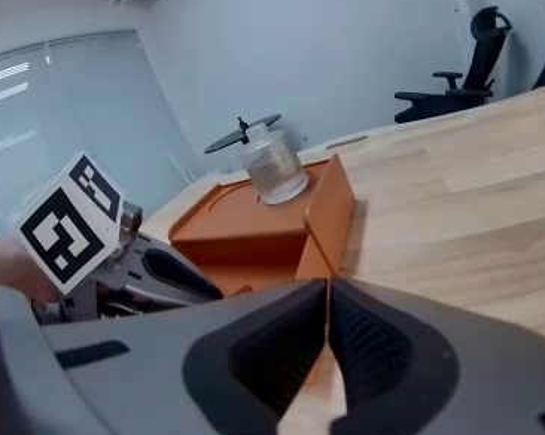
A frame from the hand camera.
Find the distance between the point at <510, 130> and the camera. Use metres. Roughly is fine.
0.23 m.
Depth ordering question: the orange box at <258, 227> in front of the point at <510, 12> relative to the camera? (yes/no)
Yes.
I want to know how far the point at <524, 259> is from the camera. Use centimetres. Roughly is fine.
12 cm.
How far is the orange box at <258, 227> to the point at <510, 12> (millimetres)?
1635 mm.
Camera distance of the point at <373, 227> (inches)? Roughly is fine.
10 in.
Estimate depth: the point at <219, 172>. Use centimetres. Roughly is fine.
235 cm.
